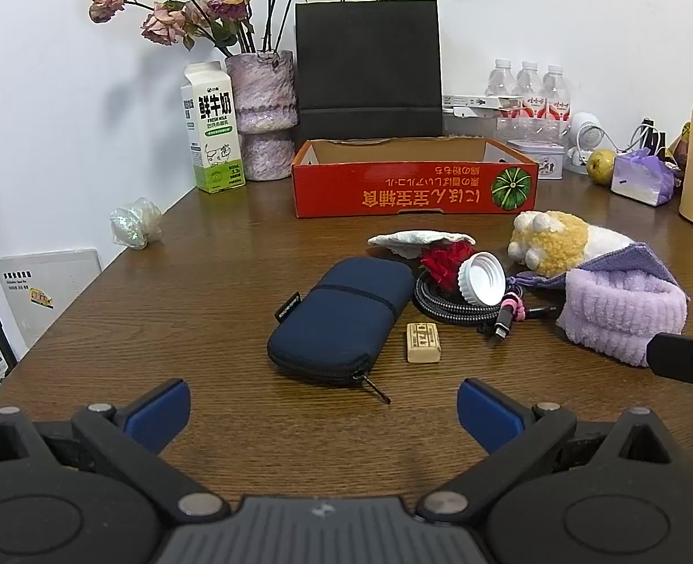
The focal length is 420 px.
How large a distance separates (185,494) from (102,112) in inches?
38.66

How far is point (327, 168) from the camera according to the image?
1.670ft

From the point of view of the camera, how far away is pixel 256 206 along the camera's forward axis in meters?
0.612

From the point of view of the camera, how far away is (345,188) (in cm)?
52.1

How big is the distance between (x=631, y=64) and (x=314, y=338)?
99.6cm

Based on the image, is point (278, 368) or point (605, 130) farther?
point (605, 130)

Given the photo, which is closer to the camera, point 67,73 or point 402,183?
point 402,183

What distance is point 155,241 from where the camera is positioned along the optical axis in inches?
20.10

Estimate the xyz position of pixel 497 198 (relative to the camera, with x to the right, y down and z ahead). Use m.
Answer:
(0.201, -0.110, 0.525)

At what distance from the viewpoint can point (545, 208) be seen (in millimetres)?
566

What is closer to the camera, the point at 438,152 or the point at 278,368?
the point at 278,368

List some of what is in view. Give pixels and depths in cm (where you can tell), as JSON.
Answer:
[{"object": "small tan block", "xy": [423, 343], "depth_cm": 27.2}, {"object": "wooden table", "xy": [214, 309], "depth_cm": 34.9}, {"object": "open red cardboard box", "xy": [414, 188], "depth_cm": 52.1}, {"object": "white cap", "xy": [482, 278], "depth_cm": 30.9}, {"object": "navy zip pouch", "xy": [341, 323], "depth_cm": 26.8}, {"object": "coiled braided cable", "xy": [461, 306]}]

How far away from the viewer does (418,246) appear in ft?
1.247

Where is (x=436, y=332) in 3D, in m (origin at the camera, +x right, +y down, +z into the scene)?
(0.062, 0.035, 0.282)

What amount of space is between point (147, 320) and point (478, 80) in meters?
0.766

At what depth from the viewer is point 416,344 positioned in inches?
10.72

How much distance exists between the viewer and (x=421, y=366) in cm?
27.1

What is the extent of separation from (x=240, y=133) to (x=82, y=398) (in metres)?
0.586
